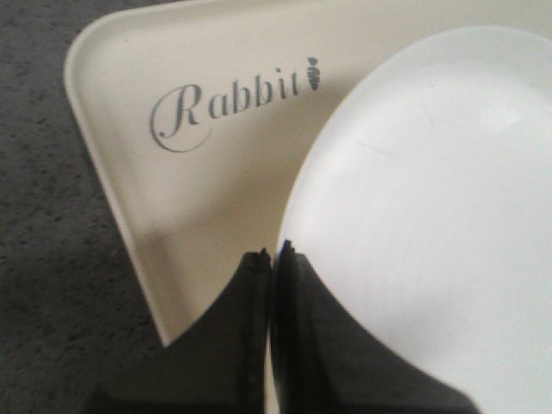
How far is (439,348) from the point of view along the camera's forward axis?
0.173 meters

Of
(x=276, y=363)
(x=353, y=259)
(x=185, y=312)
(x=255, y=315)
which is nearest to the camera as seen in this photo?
(x=255, y=315)

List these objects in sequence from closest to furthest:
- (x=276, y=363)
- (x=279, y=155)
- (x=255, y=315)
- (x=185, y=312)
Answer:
(x=255, y=315)
(x=276, y=363)
(x=185, y=312)
(x=279, y=155)

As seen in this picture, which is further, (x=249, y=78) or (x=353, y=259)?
(x=249, y=78)

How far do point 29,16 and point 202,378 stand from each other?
19.8 centimetres

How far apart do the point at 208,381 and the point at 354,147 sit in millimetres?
118

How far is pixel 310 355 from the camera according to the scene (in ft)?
0.244

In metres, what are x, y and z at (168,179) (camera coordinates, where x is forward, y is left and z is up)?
(0.195, 0.050, 0.004)

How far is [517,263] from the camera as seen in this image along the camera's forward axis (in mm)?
182

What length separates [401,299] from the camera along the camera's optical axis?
168mm

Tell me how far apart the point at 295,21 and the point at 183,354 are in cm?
21.4

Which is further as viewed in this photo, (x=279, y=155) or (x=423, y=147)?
(x=279, y=155)

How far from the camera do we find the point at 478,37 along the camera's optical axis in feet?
0.531

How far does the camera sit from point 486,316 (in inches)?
7.03

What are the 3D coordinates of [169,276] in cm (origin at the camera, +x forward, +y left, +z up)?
(18.4, 4.6, -3.8)

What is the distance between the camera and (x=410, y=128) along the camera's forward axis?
16.9cm

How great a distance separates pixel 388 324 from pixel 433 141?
0.247 ft

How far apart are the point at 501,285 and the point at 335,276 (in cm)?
7.6

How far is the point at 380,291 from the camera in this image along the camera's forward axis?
0.165 m

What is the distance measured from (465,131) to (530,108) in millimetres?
34

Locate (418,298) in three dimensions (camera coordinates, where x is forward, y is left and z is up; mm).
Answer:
(170, -57, -44)

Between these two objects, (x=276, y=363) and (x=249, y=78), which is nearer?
(x=276, y=363)

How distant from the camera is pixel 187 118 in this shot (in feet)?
0.675
